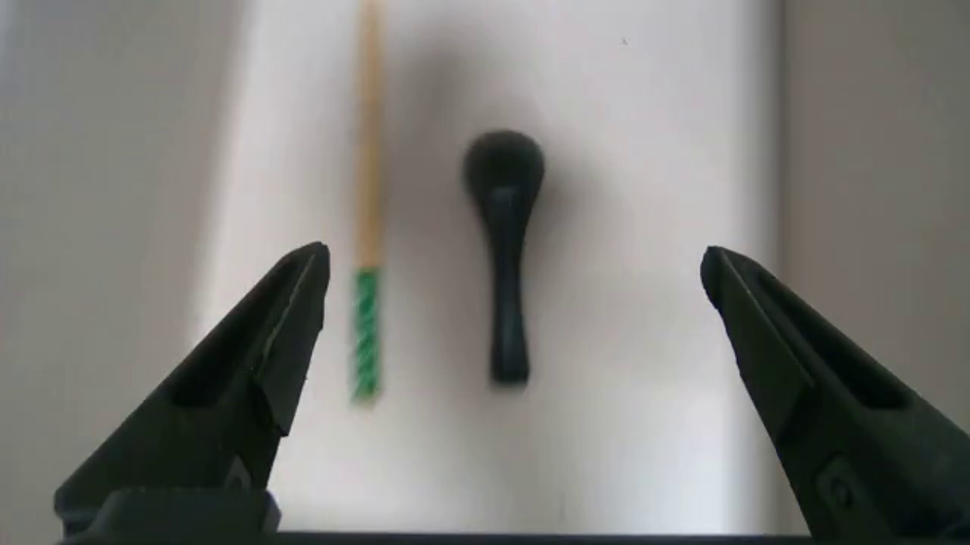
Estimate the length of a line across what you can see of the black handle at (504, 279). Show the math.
Real size ≈ 14.3 cm
Endpoints: (504, 132), (504, 383)
Size in pixels = 383 - 132 = 251 px
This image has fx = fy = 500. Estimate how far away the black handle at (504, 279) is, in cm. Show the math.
Distance from the camera = focal length * real size / size in pixels = 500 * 14.3 / 251 = 28.5 cm
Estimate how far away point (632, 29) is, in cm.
30.6
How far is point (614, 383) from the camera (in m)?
0.27
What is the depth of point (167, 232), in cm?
24.4
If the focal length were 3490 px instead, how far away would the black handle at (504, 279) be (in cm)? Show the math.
Distance from the camera = focal length * real size / size in pixels = 3490 * 14.3 / 251 = 198.8 cm
